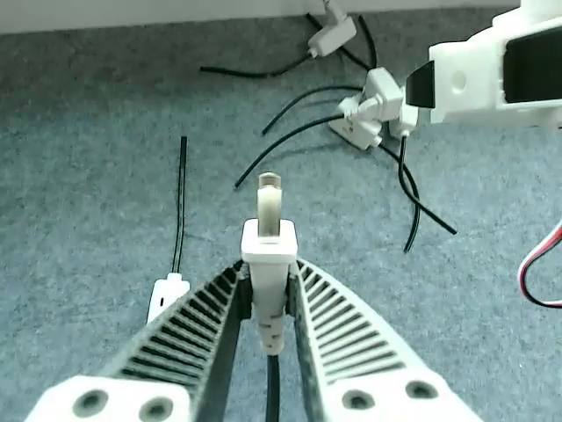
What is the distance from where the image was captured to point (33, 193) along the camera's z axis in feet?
1.12

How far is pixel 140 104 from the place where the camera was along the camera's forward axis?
40.0cm

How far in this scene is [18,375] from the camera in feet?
0.92

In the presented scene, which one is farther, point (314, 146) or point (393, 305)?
point (314, 146)

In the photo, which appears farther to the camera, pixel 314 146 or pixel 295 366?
pixel 314 146

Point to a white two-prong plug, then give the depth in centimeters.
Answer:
(268, 242), 12.6 centimeters

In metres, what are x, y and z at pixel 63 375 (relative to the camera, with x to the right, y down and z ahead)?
(-0.157, 0.118, 0.287)

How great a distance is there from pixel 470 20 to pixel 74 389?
632mm

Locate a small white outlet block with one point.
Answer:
(168, 294)

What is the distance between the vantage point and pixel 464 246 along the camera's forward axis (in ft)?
1.31

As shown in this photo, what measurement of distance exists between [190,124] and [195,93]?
0.04 meters

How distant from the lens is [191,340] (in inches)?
3.69

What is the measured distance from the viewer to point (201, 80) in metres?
0.43

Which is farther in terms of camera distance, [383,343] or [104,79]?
[104,79]

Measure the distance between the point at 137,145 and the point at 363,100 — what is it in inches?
9.46

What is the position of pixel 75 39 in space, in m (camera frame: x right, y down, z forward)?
(-0.217, -0.182, 0.419)

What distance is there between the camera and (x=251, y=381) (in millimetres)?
310

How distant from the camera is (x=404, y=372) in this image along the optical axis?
78 mm

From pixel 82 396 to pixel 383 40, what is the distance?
52.2 centimetres
